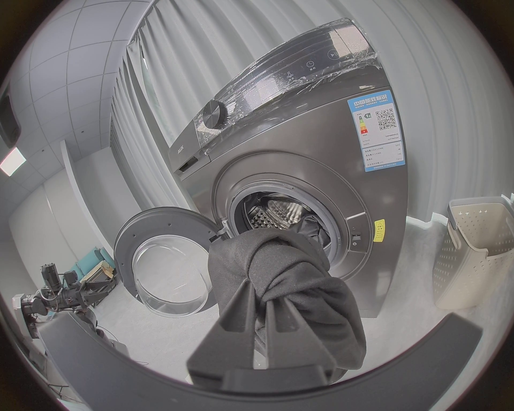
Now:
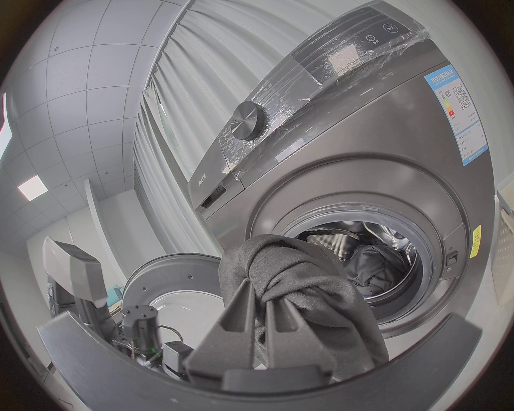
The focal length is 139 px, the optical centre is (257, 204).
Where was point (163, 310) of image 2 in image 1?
[149, 250]
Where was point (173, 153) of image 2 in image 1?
[153, 111]
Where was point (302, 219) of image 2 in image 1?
[247, 186]
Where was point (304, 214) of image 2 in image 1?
[249, 183]
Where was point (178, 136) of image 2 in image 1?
[159, 94]
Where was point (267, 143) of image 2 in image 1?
[225, 132]
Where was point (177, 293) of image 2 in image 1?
[159, 237]
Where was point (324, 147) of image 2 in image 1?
[261, 142]
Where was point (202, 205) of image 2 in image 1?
[180, 169]
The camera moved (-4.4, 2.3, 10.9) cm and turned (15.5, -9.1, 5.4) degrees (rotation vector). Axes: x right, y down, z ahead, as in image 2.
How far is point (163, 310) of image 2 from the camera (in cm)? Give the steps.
Same point in image 1: (149, 250)
Lens distortion: too large to triangulate
Depth: about 23.9 cm
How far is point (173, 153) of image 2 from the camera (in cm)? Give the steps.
Same point in image 1: (153, 111)
Lens distortion: too large to triangulate
Depth: about 125.7 cm
